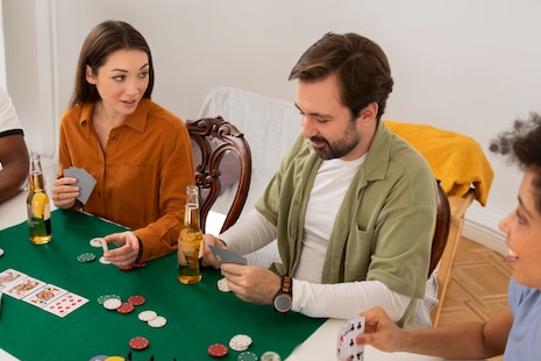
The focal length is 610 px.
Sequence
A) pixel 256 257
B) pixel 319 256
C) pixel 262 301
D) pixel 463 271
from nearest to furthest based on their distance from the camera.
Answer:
pixel 262 301
pixel 319 256
pixel 256 257
pixel 463 271

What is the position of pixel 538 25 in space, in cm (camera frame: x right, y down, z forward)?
(145, -84, 342)

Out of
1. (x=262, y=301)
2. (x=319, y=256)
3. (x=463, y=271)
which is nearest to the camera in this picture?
(x=262, y=301)

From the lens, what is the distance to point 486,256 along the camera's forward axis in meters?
3.70

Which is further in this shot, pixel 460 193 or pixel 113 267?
pixel 460 193

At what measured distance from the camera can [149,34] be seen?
4099mm

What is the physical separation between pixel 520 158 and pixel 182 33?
3257 mm

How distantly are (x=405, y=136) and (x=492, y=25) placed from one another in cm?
109

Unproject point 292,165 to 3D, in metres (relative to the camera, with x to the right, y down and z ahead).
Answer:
(0.07, -0.04, 1.85)

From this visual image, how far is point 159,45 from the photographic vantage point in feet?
13.5

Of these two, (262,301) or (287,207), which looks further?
(287,207)

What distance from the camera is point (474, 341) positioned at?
1.33 metres

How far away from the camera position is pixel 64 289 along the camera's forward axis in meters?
1.48

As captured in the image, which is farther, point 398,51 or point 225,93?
point 398,51

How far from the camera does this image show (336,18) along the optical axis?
12.5 ft

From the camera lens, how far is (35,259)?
1606 millimetres

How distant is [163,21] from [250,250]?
102 inches

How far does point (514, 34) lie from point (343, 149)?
7.55 feet

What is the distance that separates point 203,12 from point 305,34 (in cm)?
68

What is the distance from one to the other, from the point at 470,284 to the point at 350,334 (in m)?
2.42

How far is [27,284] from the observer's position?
4.86 ft

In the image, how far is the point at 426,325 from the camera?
2.18m

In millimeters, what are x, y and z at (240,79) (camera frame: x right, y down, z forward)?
(-201, -662, 4054)
